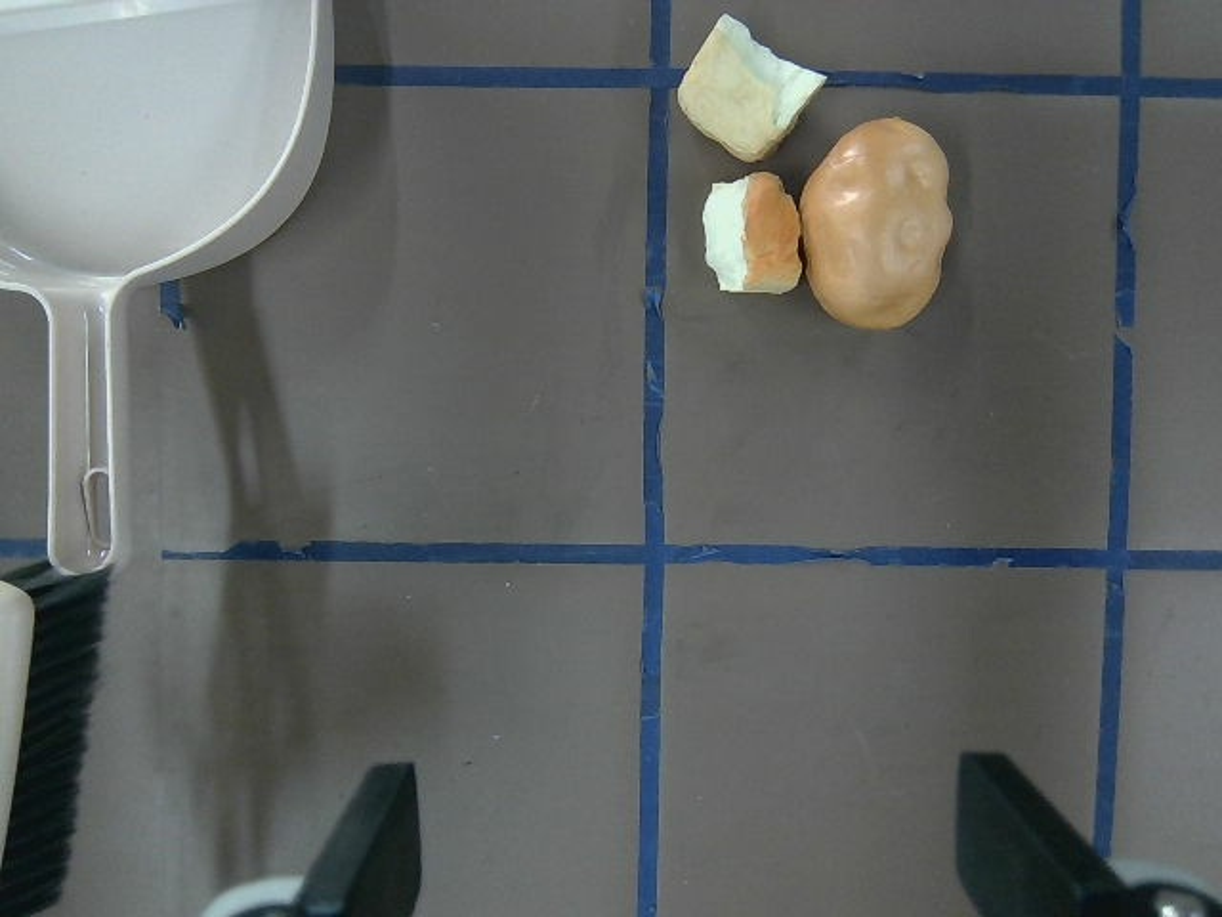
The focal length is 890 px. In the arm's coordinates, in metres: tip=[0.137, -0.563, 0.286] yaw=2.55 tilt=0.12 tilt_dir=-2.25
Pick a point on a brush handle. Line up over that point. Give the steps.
Brush handle: at (14, 602)
Going straight down, the gripper lands at: (635, 577)
Offset right in the image ≈ -0.239 m
Offset up in the image ≈ 0.011 m (measured parallel to the ground, though from here the point appears below the landing spot)
Image right, in the arm's axes = (cos(yaw), sin(yaw)) = (cos(2.55), sin(2.55)) = (-0.830, 0.558)
Image up, in the arm's axes = (-sin(yaw), cos(yaw)) = (-0.558, -0.830)
Move = offset right × image right + offset up × image up = -0.239 × (-0.830, 0.558) + 0.011 × (-0.558, -0.830) = (0.192, -0.142) m
New position = tip + move = (0.137, -0.563) + (0.192, -0.142) = (0.329, -0.705) m
Length of the move = √(0.192² + (-0.142)²) = 0.239 m
Lined up before moving (within 0.02 m)? 0.239 ≥ 0.02, so no
